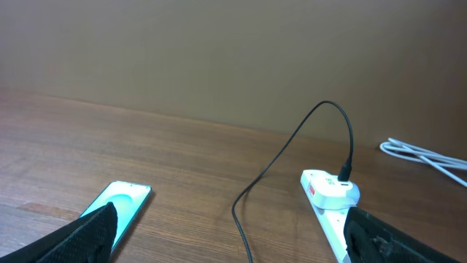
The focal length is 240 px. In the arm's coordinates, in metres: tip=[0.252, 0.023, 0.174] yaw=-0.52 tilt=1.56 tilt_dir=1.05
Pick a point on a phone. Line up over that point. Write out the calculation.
Phone: pixel (128, 194)
Spot straight below the gripper: below the image
Error right in the image ≈ -0.133 m
Error up in the image ≈ 0.203 m
Image right, in the arm's axes = (cos(yaw), sin(yaw)) = (cos(-0.52), sin(-0.52)) = (0.868, -0.497)
Image up, in the arm's axes = (-sin(yaw), cos(yaw)) = (0.497, 0.868)
Move = error right × image right + error up × image up = -0.133 × (0.868, -0.497) + 0.203 × (0.497, 0.868) = (-0.015, 0.242) m
New position = tip + move = (0.252, 0.023) + (-0.015, 0.242) = (0.237, 0.265) m
Distance to move = √((-0.015)² + 0.242²) = 0.242 m
Lined up before moving (within 0.02 m)? 0.242 ≥ 0.02, so no
